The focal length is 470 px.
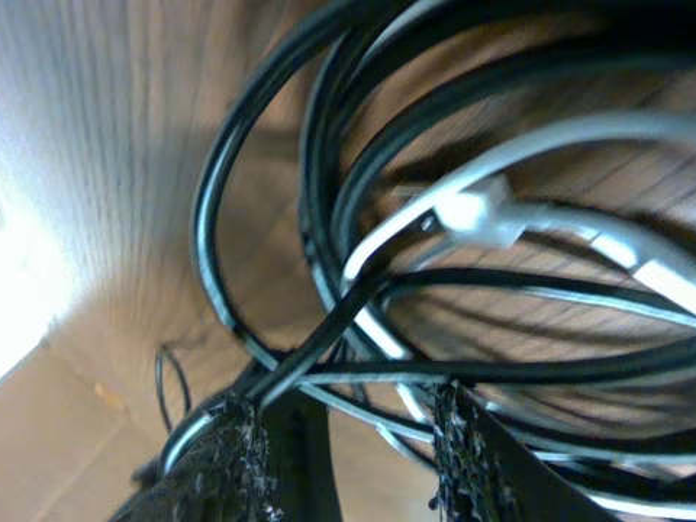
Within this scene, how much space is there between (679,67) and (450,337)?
0.302 ft

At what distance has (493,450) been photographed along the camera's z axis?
0.223ft

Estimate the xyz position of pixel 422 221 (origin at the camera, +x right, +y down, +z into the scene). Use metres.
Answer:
(0.017, -0.009, 0.108)

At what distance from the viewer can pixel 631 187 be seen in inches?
3.14

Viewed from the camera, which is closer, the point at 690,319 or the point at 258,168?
the point at 690,319

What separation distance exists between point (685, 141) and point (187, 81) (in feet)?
0.357

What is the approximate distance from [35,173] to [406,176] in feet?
0.703

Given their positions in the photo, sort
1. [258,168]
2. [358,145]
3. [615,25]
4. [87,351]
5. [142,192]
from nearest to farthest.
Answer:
[615,25] → [358,145] → [258,168] → [142,192] → [87,351]

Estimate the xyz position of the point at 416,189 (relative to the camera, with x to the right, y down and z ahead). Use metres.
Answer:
(0.016, -0.016, 0.107)

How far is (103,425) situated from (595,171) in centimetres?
99.7

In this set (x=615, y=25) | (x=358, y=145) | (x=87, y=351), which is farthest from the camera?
(x=87, y=351)

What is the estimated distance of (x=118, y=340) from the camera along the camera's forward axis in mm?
429

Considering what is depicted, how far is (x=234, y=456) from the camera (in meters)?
0.078

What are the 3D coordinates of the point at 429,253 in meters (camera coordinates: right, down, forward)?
(0.020, -0.002, 0.117)

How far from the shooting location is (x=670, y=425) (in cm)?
11.6

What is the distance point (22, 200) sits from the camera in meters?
0.281

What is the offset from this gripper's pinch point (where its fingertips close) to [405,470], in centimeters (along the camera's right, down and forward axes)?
(3.3, 7.5, 15.2)

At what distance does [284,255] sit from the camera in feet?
0.516

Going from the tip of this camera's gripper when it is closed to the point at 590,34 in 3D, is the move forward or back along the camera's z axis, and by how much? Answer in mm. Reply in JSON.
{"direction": "back", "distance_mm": 27}

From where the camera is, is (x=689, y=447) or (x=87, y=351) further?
(x=87, y=351)

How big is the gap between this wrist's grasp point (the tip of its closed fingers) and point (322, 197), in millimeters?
52

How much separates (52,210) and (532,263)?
0.261 metres

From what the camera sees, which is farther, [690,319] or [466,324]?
[466,324]

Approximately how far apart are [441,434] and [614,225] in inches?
1.91

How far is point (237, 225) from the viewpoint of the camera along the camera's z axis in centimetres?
16.1

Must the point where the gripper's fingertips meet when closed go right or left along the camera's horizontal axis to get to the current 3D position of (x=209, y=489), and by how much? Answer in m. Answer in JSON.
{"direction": "left", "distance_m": 0.017}

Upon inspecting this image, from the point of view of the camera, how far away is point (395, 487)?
0.914 feet
